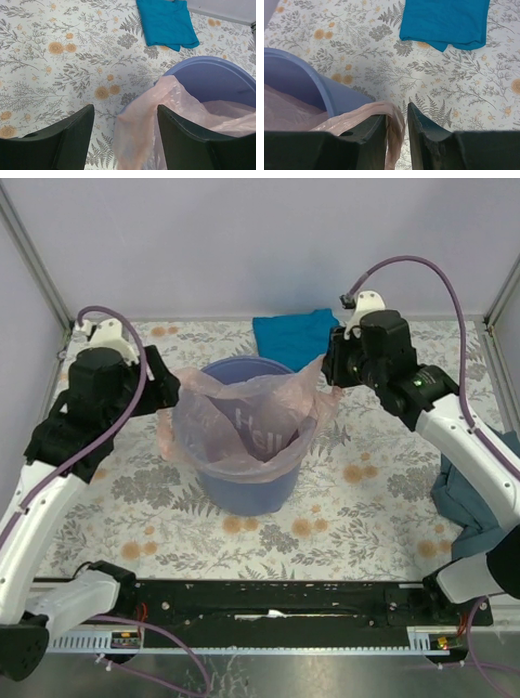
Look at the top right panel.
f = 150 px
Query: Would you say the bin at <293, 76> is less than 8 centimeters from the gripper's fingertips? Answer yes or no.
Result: no
